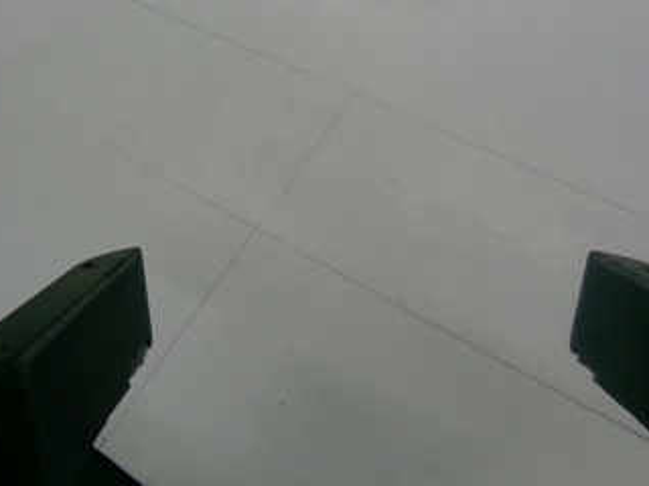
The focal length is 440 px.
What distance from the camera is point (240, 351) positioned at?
18.2cm

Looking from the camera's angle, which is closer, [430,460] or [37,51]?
[430,460]

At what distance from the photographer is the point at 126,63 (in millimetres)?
249

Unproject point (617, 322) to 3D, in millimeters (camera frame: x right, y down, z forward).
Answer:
(54, 15, 82)

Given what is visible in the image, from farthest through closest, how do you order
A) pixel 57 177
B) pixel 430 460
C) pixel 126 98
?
pixel 126 98
pixel 57 177
pixel 430 460

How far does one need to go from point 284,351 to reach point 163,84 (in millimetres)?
164

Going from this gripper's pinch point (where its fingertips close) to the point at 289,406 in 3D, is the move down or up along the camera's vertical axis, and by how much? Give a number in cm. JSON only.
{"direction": "down", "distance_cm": 5.8}

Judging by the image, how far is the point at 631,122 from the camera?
0.224m

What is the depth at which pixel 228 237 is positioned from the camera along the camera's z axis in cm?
20.3

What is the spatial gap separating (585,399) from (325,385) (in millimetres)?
101

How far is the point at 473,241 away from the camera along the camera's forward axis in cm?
20.0

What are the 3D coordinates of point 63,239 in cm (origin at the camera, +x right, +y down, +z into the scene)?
(-12.3, -0.1, 20.5)

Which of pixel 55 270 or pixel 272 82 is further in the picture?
pixel 272 82

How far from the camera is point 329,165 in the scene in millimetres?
218

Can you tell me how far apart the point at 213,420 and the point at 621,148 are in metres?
0.227

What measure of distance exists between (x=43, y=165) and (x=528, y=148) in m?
0.245

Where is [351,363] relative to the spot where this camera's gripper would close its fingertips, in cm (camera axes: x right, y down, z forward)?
(0.4, 4.3, 6.7)

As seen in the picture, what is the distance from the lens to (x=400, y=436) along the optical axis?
0.168m

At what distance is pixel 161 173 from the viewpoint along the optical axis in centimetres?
21.9

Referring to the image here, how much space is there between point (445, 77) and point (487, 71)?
2.4 cm

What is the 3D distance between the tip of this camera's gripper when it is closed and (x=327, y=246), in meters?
0.088

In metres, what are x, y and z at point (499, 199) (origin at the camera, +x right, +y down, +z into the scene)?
(0.082, -0.020, 0.208)

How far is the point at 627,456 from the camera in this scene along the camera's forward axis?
163 millimetres

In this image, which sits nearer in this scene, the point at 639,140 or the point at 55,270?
the point at 55,270

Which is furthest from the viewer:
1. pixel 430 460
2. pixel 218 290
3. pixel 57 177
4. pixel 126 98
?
pixel 126 98

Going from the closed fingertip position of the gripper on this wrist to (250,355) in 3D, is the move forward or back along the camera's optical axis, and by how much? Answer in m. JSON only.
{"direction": "forward", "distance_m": 0.069}

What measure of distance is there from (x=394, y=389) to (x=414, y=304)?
0.036m
